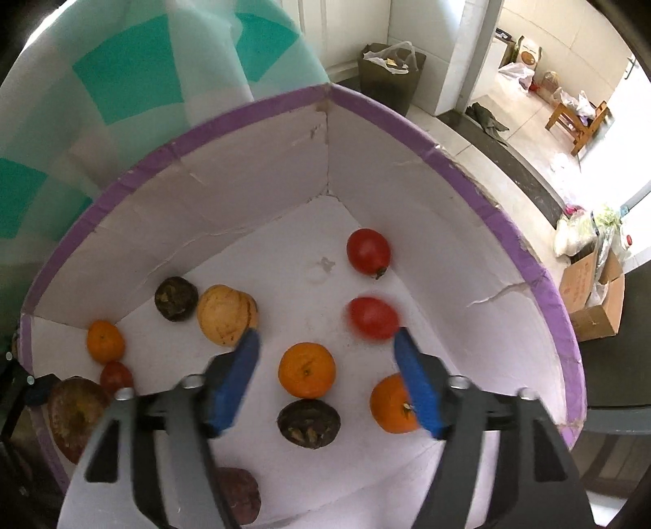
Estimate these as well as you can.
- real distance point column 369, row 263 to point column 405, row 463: 16.7 cm
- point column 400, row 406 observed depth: 13.9 cm
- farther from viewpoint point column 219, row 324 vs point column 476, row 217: Point column 219, row 324
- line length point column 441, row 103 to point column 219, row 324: 119.6 cm
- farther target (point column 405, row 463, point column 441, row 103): Point column 441, row 103
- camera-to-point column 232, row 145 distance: 13.5 cm
